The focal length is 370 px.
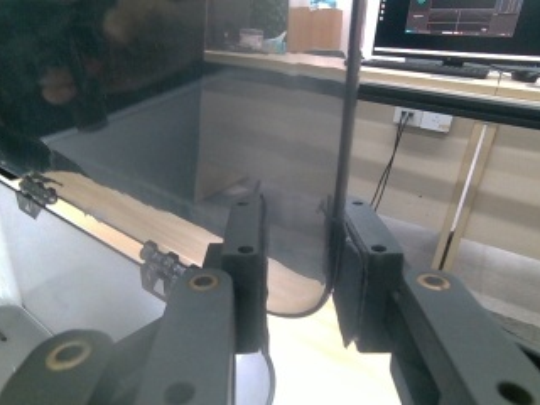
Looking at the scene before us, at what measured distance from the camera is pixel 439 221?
1254mm

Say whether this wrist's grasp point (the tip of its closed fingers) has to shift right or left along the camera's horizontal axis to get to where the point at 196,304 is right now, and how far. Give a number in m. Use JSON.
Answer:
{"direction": "left", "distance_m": 0.020}

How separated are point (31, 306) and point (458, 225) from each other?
4.132 ft

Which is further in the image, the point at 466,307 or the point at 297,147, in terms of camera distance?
the point at 297,147

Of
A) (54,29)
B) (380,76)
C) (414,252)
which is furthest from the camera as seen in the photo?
(414,252)

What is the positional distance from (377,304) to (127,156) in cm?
13.3

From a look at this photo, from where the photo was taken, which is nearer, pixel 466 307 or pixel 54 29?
pixel 466 307

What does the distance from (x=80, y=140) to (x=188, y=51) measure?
0.099 metres

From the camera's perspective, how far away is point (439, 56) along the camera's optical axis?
4.565ft

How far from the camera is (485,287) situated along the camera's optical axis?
4.531 ft

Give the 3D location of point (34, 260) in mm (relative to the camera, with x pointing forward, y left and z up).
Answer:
(209, 137, -34)

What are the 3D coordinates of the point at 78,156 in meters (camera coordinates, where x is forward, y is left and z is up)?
(0.186, 0.098, 0.024)

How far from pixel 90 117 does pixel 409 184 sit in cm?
121.6

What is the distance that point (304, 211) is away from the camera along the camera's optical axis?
0.098 metres

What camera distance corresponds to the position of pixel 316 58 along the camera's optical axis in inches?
3.30

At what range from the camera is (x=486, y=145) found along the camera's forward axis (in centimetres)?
109.8

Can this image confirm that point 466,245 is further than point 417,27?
No

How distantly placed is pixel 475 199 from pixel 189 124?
125.1 cm

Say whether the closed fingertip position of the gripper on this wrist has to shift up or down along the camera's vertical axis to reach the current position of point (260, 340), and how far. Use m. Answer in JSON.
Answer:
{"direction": "down", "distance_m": 0.021}

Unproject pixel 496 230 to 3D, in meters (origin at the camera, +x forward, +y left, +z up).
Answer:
(1.172, -0.725, -0.089)

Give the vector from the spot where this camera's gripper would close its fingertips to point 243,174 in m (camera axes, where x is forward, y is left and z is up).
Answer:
(0.002, 0.016, 0.017)

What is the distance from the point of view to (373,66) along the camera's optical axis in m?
1.389

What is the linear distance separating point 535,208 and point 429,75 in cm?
53.0

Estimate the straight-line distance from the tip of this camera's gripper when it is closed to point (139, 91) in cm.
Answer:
8.7

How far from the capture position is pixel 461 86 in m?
1.025

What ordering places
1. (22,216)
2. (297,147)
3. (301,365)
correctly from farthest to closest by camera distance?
(301,365) > (22,216) > (297,147)

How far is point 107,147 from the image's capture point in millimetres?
174
